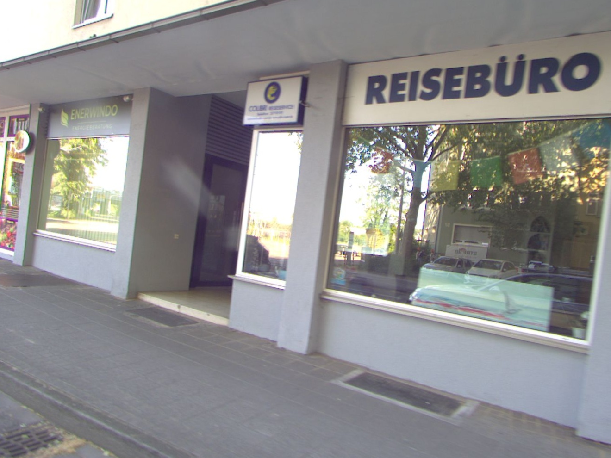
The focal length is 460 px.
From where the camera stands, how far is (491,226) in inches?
398

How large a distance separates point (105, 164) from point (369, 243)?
241 inches

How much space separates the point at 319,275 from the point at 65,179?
704 centimetres

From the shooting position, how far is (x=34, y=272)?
8.52 m

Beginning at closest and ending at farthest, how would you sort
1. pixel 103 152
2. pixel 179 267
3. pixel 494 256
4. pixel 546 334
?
pixel 546 334 < pixel 179 267 < pixel 103 152 < pixel 494 256

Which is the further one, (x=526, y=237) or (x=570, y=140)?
(x=526, y=237)

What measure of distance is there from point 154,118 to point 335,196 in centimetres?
354

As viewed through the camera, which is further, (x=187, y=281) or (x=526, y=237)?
(x=526, y=237)

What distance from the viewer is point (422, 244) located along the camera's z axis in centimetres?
902

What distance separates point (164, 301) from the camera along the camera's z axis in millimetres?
6672

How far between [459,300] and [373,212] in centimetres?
124

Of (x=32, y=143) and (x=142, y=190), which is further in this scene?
(x=32, y=143)

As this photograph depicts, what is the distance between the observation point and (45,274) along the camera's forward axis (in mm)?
8465

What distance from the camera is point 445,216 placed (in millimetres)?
9908

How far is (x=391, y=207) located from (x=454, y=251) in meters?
5.43

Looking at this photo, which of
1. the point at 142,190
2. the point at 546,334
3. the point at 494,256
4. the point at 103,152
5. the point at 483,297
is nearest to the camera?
the point at 546,334

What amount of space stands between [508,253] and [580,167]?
6300mm

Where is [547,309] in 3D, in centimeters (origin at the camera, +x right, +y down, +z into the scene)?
(212, 68, 406)

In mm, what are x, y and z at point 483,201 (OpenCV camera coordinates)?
(3814, -563, 9913)

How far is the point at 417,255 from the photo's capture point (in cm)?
866

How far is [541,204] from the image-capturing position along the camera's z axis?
351 inches

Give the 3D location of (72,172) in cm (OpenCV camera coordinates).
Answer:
(-489, -114, 949)

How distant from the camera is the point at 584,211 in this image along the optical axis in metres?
8.89
